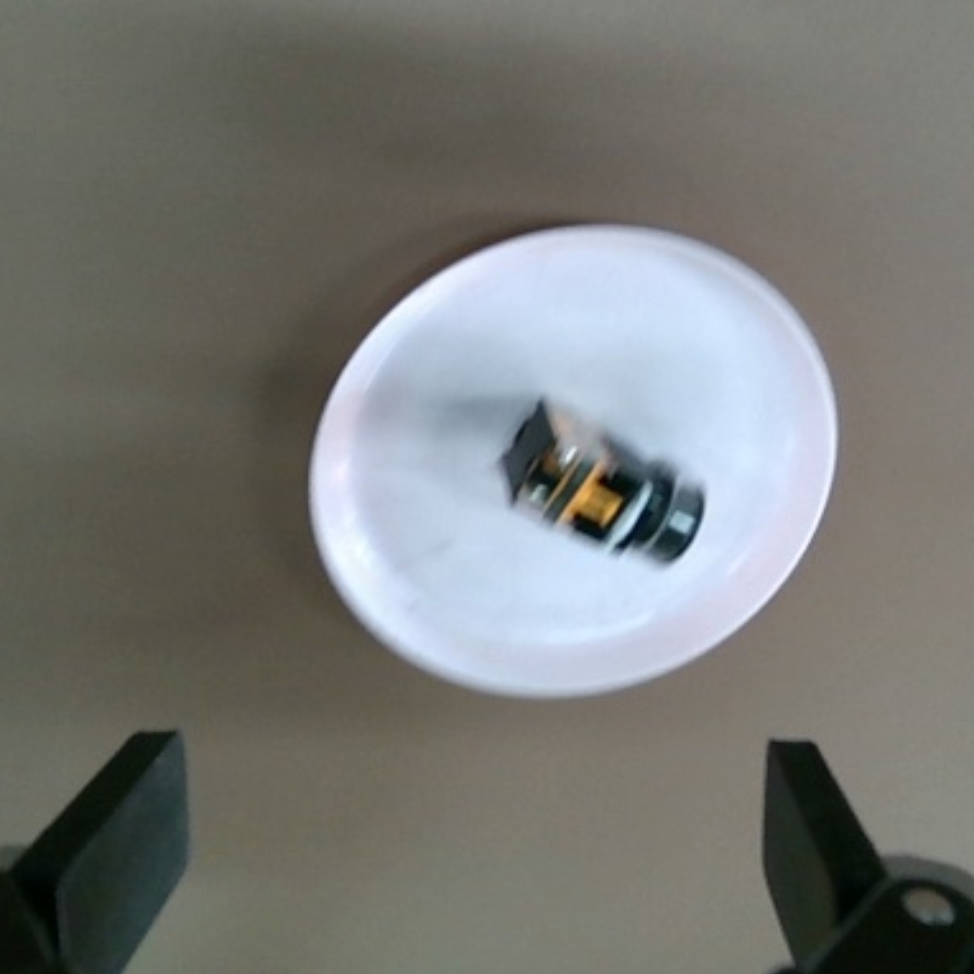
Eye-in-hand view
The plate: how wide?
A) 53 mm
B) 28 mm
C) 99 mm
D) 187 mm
D
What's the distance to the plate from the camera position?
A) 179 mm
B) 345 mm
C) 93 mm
B
